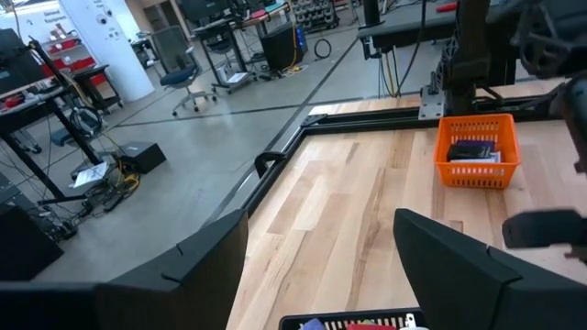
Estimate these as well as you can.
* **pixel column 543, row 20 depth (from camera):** 27 cm
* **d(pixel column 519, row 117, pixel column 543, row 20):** 37 cm
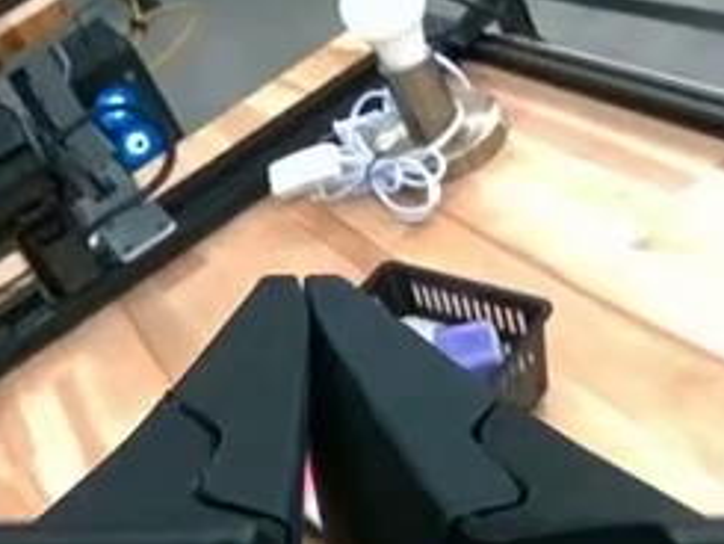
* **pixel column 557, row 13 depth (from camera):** 266 cm
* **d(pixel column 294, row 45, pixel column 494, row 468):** 310 cm
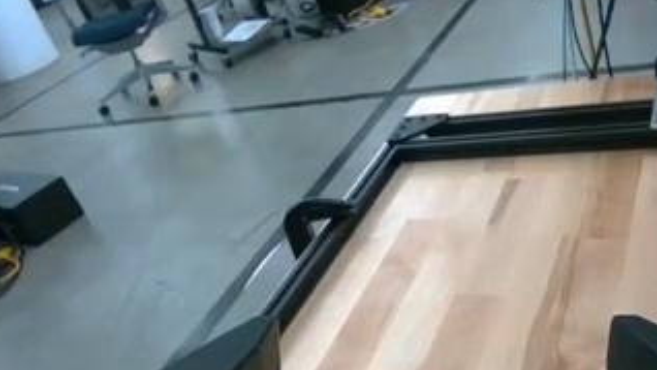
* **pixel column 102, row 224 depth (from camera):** 328 cm
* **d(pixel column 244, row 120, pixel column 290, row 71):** 71 cm
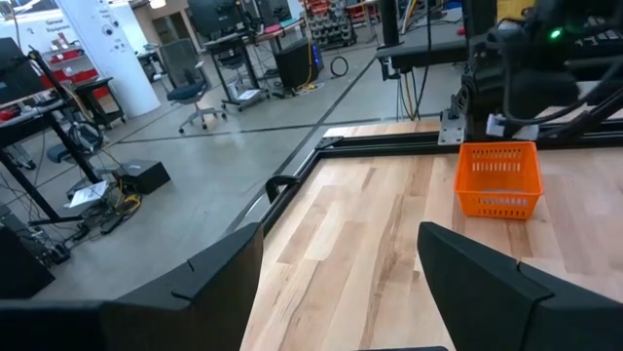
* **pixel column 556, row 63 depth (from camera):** 37 cm
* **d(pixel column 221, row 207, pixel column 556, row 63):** 247 cm
